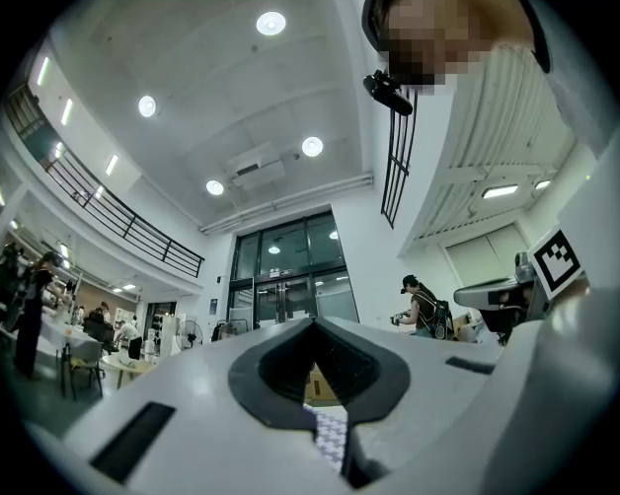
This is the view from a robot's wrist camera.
How far off is pixel (390, 199) from whoever took this picture in feet? Return JSON.
Answer:
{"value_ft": 10.2}
For the log: distance between pixel (369, 259) and pixel (441, 217) in feet? Return JSON.
Answer:
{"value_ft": 6.1}
Work out how far pixel (441, 217) is from the camera's viewpoint. (Unit: feet) Return JSON.
Answer:
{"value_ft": 8.4}
How much greater is the camera distance to pixel (237, 162) than to pixel (236, 134) in feet? Return JSON.
Answer:
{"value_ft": 1.6}
